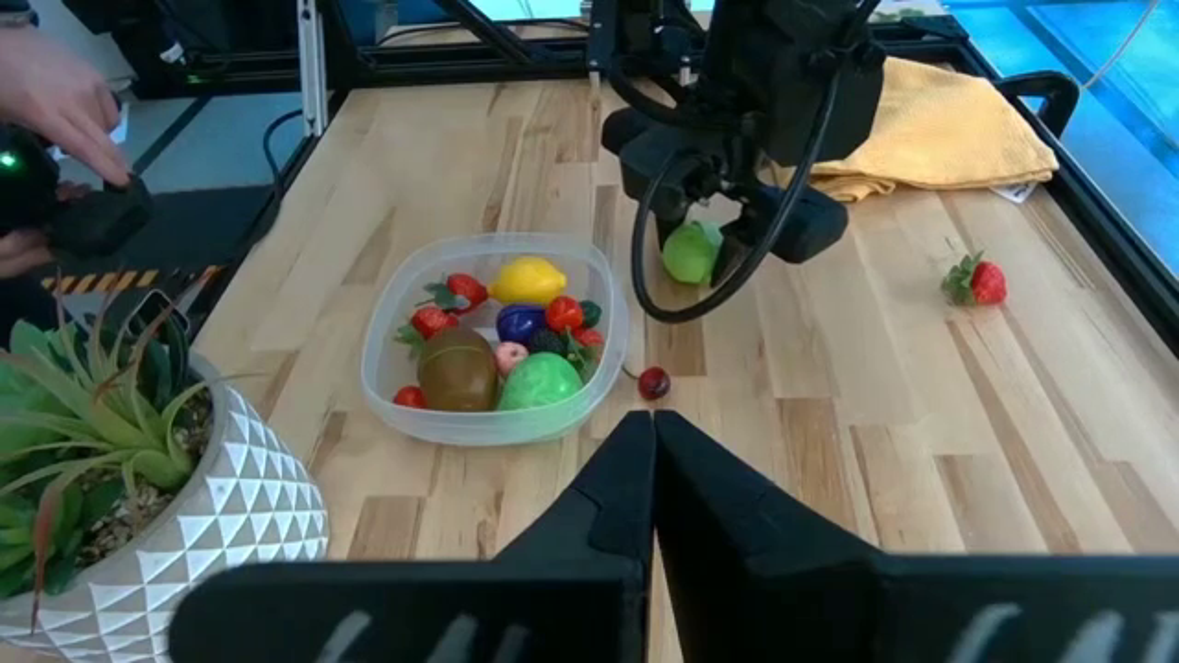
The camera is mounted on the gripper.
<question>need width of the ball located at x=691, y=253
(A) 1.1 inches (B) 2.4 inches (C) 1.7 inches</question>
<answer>(C)</answer>
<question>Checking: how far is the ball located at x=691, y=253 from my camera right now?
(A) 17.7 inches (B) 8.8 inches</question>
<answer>(A)</answer>
